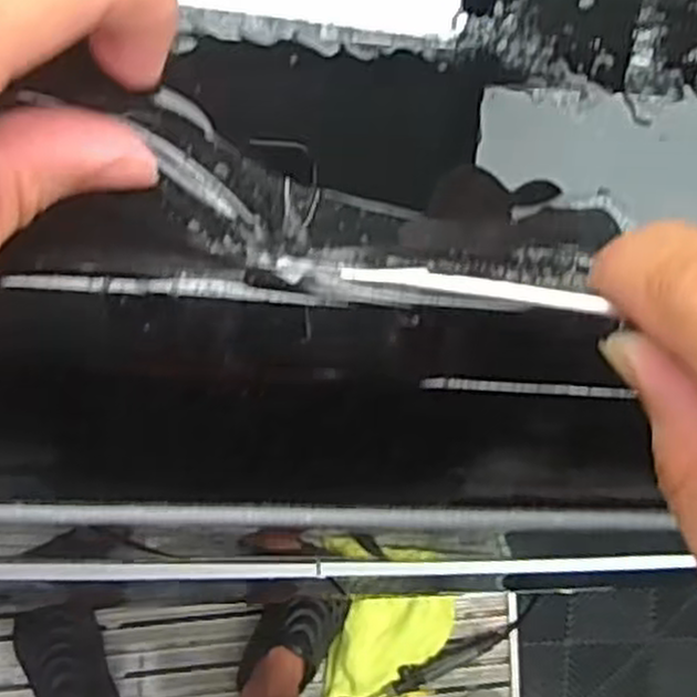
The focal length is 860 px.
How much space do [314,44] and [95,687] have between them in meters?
1.200

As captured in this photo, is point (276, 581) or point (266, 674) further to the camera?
point (276, 581)

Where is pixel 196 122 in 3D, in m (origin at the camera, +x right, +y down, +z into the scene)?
(-0.034, -0.049, 0.192)

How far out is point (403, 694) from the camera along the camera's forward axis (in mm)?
1332

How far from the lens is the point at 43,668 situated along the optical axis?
3.997 ft

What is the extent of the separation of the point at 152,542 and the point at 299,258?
4.003ft

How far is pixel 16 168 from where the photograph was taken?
0.166 m

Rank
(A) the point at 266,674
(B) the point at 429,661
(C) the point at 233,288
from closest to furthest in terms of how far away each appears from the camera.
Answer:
(C) the point at 233,288 → (A) the point at 266,674 → (B) the point at 429,661

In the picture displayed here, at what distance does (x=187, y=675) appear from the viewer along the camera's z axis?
1327 mm

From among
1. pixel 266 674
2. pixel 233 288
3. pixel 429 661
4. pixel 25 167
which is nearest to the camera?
pixel 25 167

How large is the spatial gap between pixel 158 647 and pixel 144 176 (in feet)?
4.169

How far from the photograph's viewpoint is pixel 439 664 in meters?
1.333

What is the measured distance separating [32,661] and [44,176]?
4.068ft

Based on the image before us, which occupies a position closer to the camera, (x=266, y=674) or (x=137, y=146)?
(x=137, y=146)

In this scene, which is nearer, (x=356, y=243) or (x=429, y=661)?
(x=356, y=243)

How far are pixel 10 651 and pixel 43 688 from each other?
0.310 feet

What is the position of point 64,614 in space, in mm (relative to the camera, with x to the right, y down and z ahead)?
(-428, 400, 1237)

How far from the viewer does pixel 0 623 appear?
1.259 metres

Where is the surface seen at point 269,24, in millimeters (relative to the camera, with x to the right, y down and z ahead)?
(-17, -69, 193)

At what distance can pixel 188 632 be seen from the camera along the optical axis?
133.4cm

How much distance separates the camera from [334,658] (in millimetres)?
1308

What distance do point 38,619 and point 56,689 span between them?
4.29 inches

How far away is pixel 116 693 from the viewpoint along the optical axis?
1.260 meters
